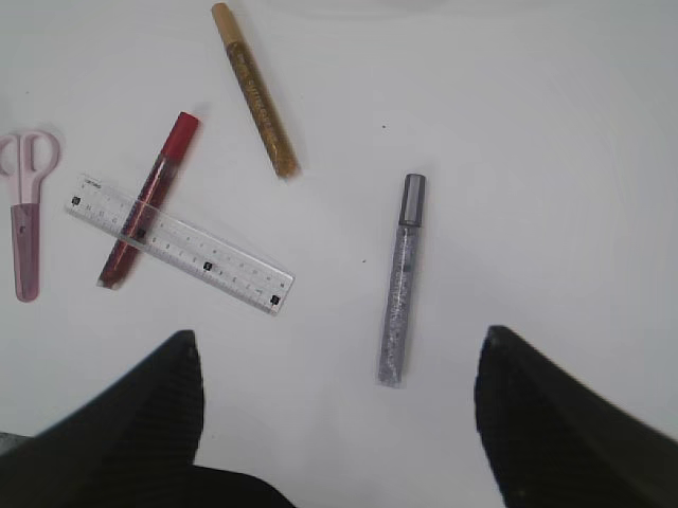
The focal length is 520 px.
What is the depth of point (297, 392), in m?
0.329
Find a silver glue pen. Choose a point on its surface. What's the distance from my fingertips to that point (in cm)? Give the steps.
Where the fingertips would meet: at (336, 342), depth ~ 12.1 cm
Silver glue pen: at (400, 280), depth ~ 31.2 cm
Ahead = object depth - fingertip depth = 31.2 - 12.1 = 19.1 cm
Right of the fingertips ~ 3.7 cm
Down from the fingertips ~ 0.3 cm
Total distance = sqrt(ahead**2 + right**2 + down**2) = sqrt(19.1**2 + 3.7**2 + 0.3**2) = 19.5 cm
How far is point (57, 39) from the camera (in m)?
0.387
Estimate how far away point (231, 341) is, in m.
0.340
